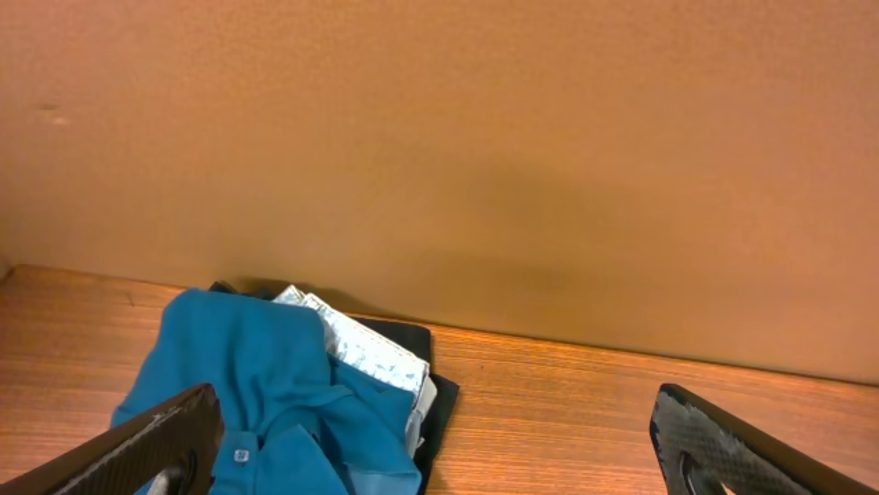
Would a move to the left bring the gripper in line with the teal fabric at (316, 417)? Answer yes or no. yes
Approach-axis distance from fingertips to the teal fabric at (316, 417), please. It's 19.2 cm.
